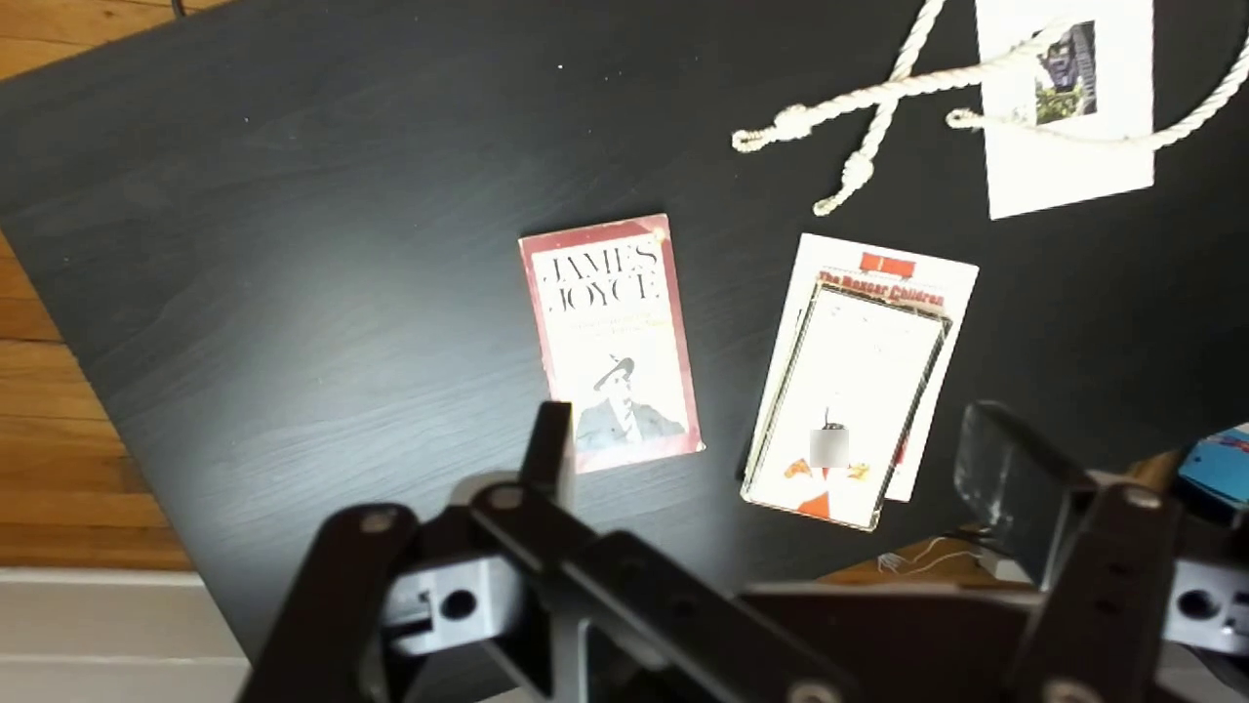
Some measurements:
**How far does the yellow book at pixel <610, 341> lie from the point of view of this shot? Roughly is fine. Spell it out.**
fifty-four centimetres

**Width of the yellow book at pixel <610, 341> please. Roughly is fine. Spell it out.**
eleven centimetres

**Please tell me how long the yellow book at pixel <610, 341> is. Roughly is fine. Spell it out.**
nineteen centimetres

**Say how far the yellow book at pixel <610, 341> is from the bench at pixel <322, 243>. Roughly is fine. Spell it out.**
twenty-one centimetres

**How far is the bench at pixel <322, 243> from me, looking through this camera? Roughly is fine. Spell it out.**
fifty centimetres

